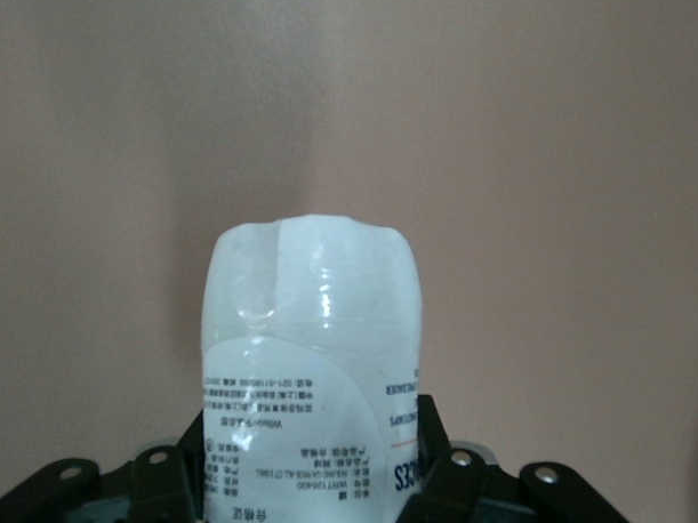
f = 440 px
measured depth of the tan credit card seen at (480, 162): No tan credit card visible
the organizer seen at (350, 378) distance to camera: No organizer visible
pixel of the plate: No plate visible
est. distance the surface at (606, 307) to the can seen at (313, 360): 31.3 cm
